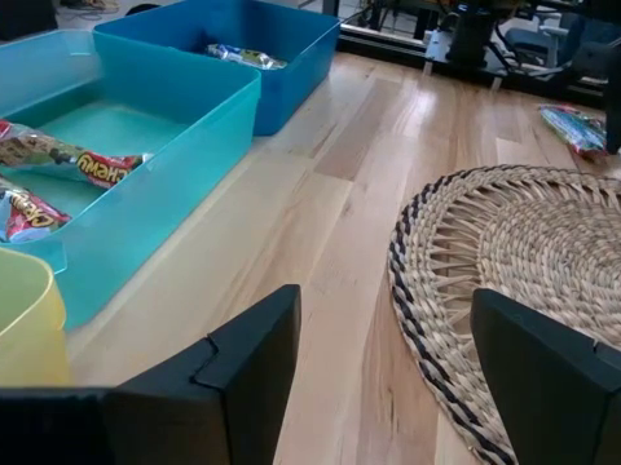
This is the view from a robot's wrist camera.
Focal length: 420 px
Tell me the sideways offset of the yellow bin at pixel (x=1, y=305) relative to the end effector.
left 6 in

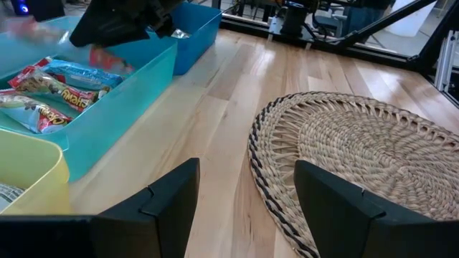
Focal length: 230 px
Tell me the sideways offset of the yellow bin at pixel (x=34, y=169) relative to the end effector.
left 6 in

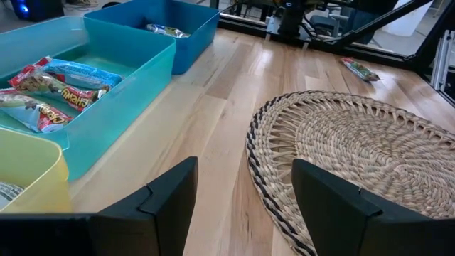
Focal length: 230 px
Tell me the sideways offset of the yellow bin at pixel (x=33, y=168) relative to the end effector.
left 6 in

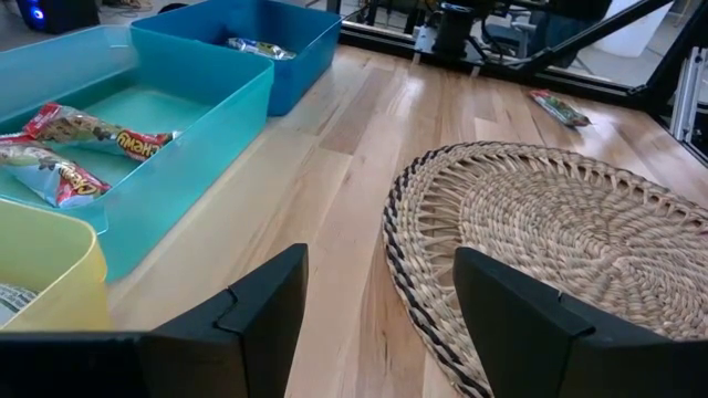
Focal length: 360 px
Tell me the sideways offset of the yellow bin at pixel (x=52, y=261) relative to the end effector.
left 6 in

